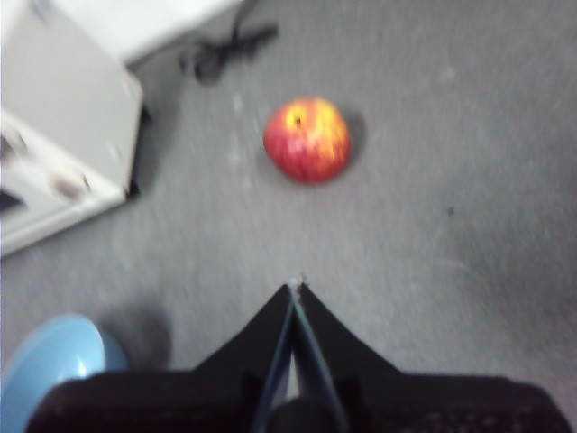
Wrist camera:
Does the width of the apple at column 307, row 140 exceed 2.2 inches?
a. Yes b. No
a.
